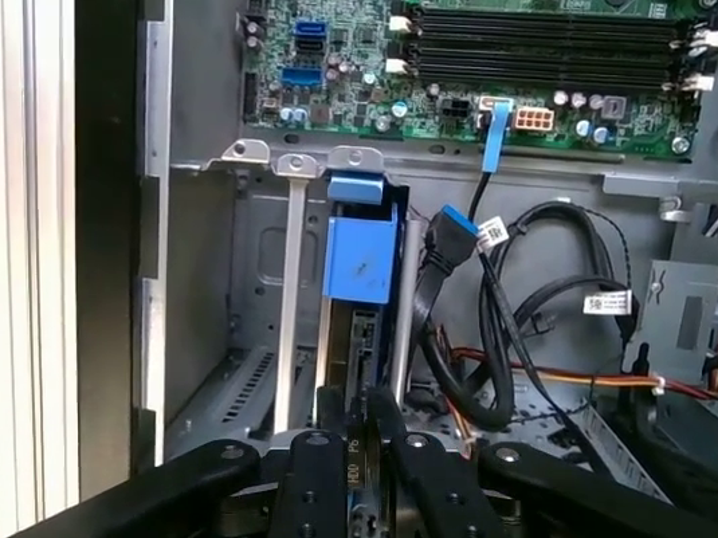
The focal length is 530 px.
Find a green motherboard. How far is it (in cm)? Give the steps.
Location: (384, 34)
Edges: (244, 16), (688, 51)
Span in pixels = sqrt((688 - 244)**2 + (51 - 16)**2) = 445 px
Actual span ~ 23.0 cm
Distance from the camera = focal length * actual span / span in pixels = 530 * 23.0 / 445 = 27.4 cm
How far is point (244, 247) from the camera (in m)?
0.335
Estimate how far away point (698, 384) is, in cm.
26.1
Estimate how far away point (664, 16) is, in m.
0.270
